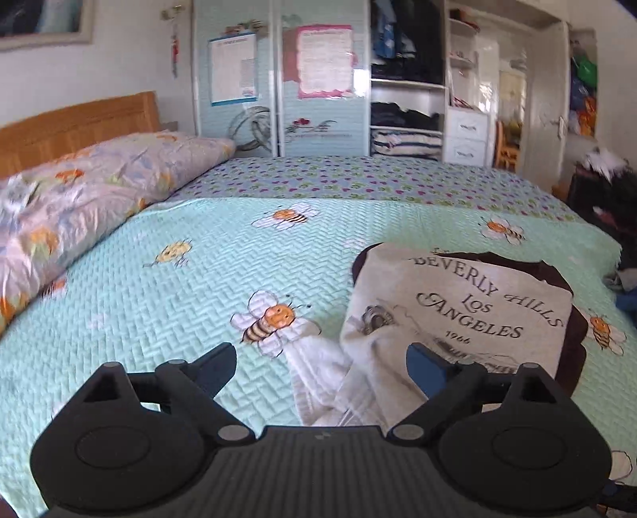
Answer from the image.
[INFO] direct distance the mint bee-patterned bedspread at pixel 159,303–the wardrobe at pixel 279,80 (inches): 89.7
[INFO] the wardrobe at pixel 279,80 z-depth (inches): 80.9
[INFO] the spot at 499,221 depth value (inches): 30.5
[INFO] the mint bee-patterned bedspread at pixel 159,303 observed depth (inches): 19.1
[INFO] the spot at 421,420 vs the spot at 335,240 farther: spot at 335,240
